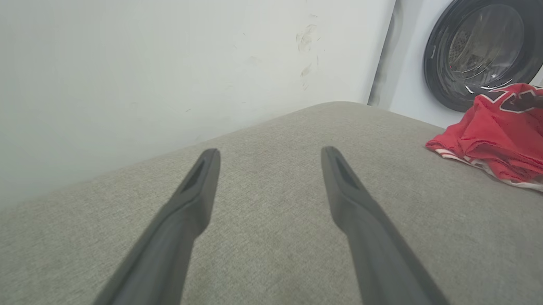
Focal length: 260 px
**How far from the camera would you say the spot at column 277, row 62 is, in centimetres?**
Roughly 62.0 centimetres.

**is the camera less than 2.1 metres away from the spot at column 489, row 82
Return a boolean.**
True

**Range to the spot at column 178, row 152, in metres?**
Roughly 0.326 metres.

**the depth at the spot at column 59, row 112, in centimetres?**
Roughly 35.4 centimetres.

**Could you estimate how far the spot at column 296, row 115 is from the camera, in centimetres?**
Roughly 46.4 centimetres.

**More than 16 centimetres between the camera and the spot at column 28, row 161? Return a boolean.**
True

